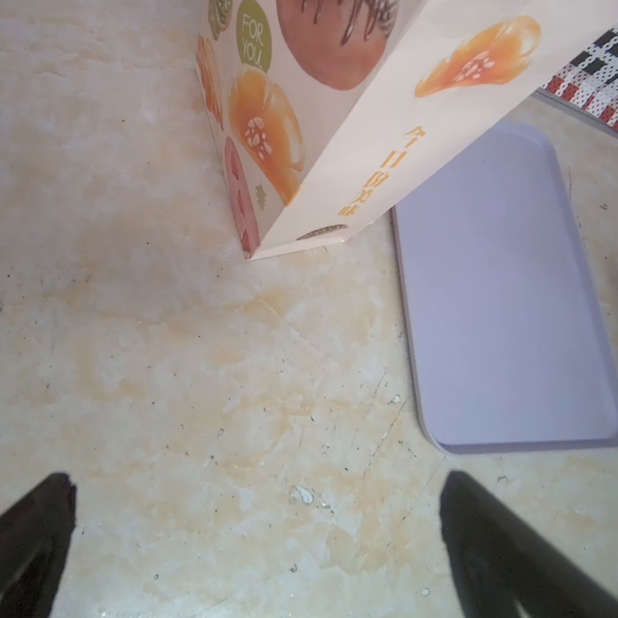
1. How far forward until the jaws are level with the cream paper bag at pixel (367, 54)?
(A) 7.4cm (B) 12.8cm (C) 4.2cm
(B) 12.8cm
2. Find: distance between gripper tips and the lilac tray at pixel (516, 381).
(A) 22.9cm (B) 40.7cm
(B) 40.7cm
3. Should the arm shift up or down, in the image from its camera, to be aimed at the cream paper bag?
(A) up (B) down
(A) up
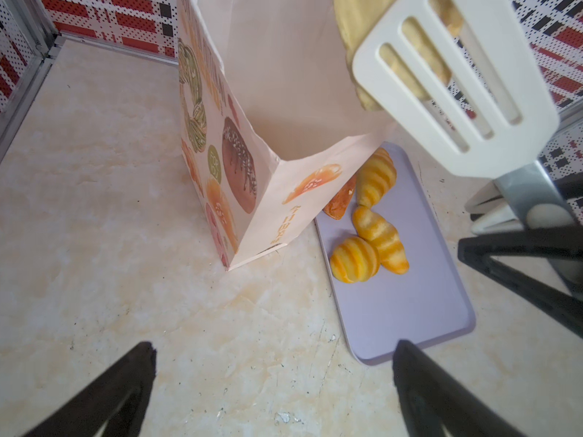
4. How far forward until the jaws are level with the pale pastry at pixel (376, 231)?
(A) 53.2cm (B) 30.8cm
(B) 30.8cm
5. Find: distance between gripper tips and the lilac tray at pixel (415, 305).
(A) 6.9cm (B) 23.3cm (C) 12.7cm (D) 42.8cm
(D) 42.8cm
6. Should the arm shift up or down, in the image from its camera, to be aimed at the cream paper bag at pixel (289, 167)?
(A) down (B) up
(B) up
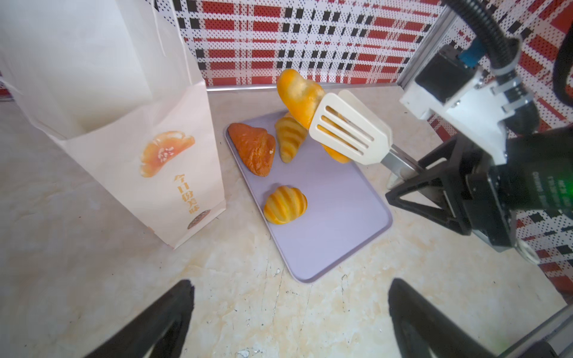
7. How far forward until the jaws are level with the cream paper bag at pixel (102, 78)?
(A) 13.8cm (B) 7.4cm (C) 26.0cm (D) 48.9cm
(C) 26.0cm
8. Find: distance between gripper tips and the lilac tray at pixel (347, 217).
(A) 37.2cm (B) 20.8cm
(A) 37.2cm
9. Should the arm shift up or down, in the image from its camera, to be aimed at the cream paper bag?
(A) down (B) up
(B) up
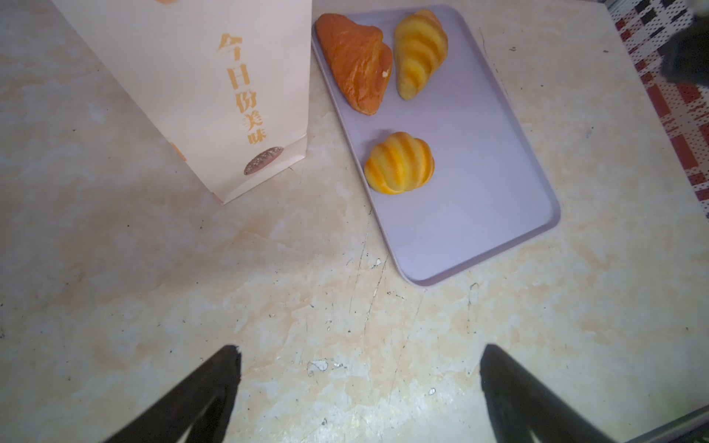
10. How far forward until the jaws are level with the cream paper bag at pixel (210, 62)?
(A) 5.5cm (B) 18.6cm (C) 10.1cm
(C) 10.1cm
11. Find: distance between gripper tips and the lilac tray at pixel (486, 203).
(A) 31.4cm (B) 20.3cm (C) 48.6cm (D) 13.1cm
(A) 31.4cm
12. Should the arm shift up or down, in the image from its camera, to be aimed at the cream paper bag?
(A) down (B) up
(B) up
